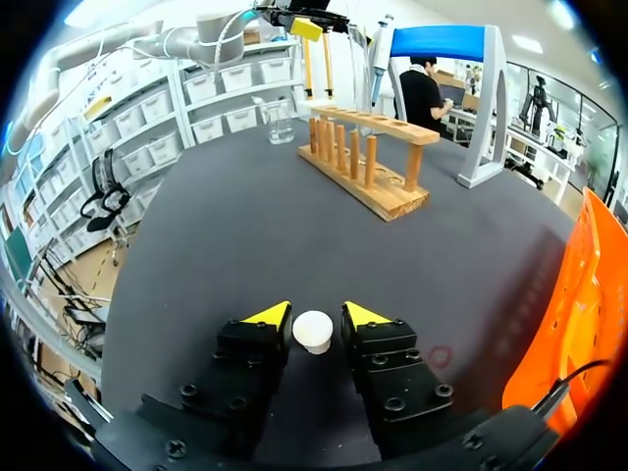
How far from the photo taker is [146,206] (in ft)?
5.118

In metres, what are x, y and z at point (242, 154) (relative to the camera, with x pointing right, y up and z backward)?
(-0.167, 0.166, -0.419)

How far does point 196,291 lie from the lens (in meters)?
0.152

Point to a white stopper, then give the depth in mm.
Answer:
(312, 333), 97 mm

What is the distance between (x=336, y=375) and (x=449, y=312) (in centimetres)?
8.9

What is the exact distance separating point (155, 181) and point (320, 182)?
7.349 feet

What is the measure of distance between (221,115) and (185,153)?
4.185 feet

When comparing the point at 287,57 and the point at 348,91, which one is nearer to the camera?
the point at 287,57

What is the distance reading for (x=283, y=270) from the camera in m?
0.165

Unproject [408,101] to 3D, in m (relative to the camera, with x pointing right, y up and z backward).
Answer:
(0.699, 0.983, -1.265)

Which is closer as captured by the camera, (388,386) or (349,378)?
(388,386)

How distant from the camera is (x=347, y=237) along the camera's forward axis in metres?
0.188

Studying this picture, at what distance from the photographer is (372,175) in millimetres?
212

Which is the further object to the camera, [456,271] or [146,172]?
[146,172]

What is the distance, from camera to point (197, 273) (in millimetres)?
168

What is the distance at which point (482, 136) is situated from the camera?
19.5 cm

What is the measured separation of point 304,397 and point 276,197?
219 mm

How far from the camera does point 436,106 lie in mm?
1142
